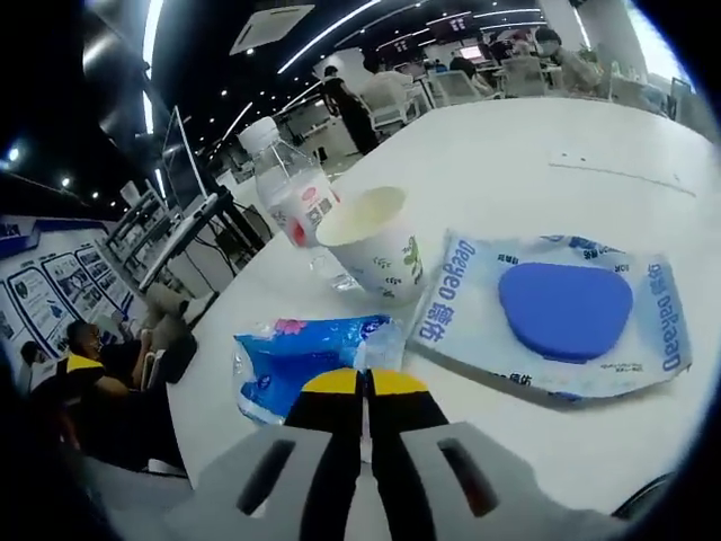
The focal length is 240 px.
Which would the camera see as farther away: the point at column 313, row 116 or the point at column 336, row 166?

point at column 313, row 116

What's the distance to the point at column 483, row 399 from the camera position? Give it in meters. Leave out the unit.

0.11

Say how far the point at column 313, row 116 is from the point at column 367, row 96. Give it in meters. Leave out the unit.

3.38

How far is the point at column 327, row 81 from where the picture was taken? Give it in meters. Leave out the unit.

2.56

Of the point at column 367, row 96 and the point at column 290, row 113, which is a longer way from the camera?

point at column 290, row 113

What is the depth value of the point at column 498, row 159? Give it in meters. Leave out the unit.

0.30

